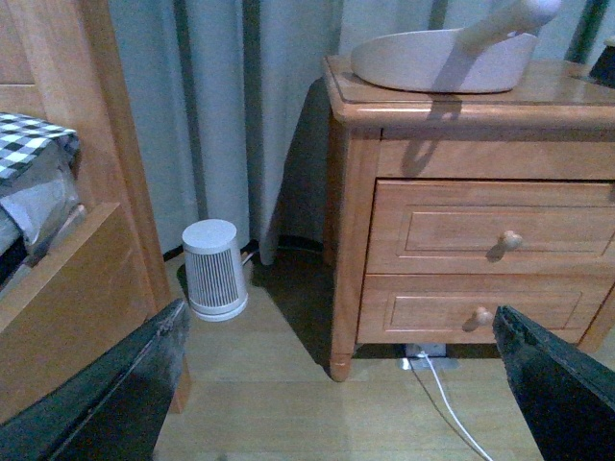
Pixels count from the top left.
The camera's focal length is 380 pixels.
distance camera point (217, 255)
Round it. Roughly 78cm.
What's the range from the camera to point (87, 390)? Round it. Approximately 7cm.
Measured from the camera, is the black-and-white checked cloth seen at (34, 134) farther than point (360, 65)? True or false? False
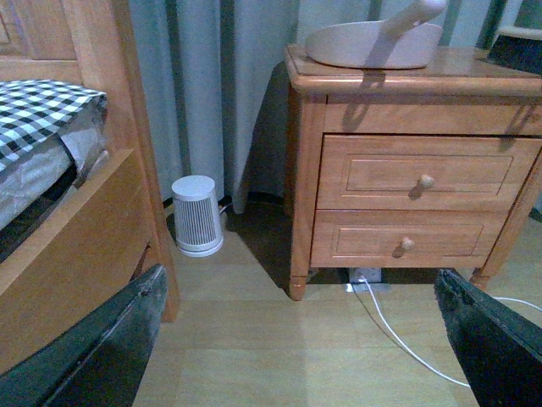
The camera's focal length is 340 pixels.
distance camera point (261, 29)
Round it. Roughly 81cm.
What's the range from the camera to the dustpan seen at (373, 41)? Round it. Approximately 52cm.
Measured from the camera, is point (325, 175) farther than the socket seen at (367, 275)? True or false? False
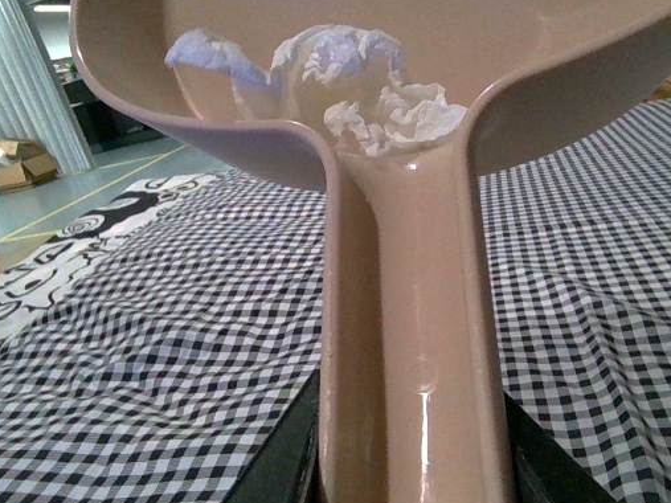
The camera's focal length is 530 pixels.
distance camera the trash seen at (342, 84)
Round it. Roughly 17cm.
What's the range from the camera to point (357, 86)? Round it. Approximately 17cm.
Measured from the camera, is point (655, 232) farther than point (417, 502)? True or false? True
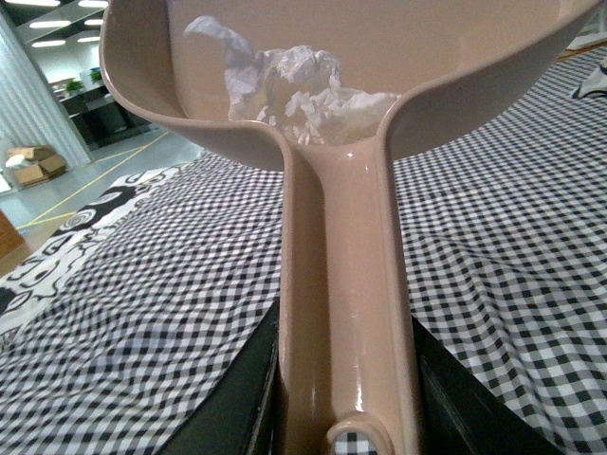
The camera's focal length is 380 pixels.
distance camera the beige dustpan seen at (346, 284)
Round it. Roughly 10cm.
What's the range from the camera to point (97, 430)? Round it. Approximately 7cm.
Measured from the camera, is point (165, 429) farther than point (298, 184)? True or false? True
